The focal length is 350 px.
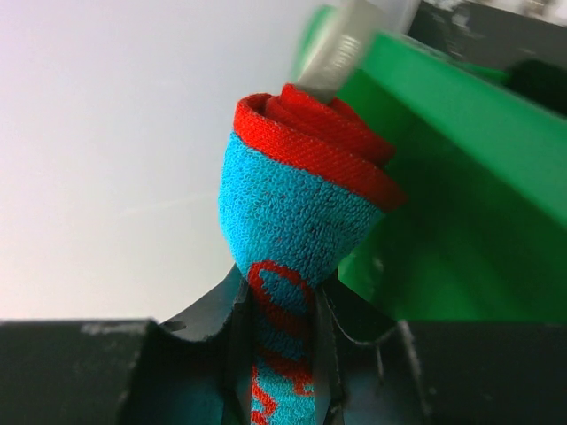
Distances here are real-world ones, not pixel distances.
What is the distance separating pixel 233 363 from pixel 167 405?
0.033 meters

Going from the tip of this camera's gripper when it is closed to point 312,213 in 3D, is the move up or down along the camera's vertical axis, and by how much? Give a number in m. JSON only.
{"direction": "up", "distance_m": 0.020}

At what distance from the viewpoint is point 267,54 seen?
0.176m

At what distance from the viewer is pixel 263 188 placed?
99 mm

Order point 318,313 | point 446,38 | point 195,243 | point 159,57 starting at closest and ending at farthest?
point 318,313 < point 446,38 < point 159,57 < point 195,243

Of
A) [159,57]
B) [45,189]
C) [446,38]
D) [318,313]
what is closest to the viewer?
[318,313]

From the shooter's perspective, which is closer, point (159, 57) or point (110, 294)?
point (159, 57)

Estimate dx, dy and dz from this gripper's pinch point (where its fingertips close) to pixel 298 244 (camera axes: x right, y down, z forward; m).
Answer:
(0.005, -0.011, -0.049)

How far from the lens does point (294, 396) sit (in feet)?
0.367

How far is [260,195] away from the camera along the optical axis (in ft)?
0.326

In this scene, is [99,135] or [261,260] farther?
[99,135]

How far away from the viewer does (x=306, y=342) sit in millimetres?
108

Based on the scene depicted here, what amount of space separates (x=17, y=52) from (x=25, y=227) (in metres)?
0.099

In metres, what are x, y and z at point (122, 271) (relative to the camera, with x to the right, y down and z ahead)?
(-0.115, 0.038, 0.241)

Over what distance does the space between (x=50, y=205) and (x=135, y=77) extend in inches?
3.59

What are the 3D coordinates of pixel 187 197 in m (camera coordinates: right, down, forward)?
(-0.063, -0.012, 0.218)

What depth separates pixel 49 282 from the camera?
229 mm

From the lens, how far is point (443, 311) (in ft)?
0.458

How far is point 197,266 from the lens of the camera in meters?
0.259

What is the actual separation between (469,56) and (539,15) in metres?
0.025

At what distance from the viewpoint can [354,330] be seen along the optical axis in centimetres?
7.0

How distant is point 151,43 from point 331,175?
0.391 feet

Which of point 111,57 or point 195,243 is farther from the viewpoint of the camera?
point 195,243

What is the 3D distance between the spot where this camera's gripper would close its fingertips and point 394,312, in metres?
0.061

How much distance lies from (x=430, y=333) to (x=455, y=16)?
14.7cm

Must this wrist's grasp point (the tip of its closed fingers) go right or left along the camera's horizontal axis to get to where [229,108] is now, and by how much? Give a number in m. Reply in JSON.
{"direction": "left", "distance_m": 0.030}

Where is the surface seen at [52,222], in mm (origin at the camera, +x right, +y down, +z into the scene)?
(-138, 4, 202)
